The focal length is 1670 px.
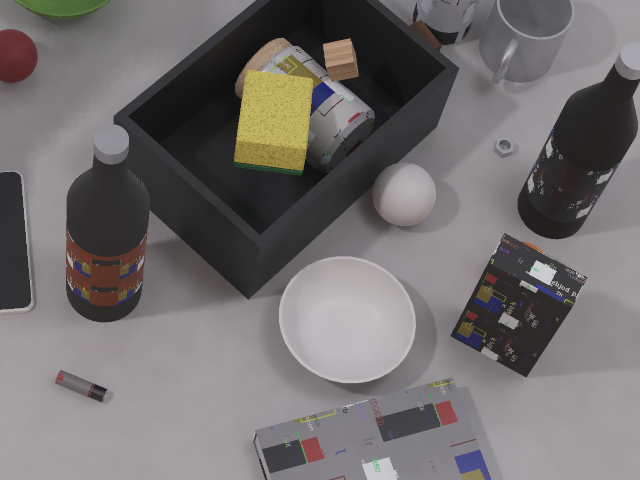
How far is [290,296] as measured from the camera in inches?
66.11

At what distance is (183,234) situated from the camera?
1.712m

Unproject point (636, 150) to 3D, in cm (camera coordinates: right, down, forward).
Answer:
(35.1, -9.9, 184.9)

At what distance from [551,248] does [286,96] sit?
339 millimetres

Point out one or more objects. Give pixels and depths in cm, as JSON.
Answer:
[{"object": "block", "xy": [340, 60], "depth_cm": 171.1}, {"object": "battery", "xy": [81, 386], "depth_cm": 162.2}]

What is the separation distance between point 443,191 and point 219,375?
326 mm

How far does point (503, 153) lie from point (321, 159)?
0.713 feet

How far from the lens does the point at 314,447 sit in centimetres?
161.0

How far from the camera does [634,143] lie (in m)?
1.853

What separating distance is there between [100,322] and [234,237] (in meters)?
0.167

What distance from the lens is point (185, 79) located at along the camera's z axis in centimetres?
169.5

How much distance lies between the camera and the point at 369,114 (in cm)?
173.3

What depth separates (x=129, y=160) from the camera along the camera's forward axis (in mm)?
1686

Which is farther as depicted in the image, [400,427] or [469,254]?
[469,254]

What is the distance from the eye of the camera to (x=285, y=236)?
164.2cm

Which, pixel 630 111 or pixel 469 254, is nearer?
pixel 630 111

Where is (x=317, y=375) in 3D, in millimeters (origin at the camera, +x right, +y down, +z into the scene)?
(-2, 133, 1640)

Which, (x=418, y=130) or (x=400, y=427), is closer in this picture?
(x=400, y=427)
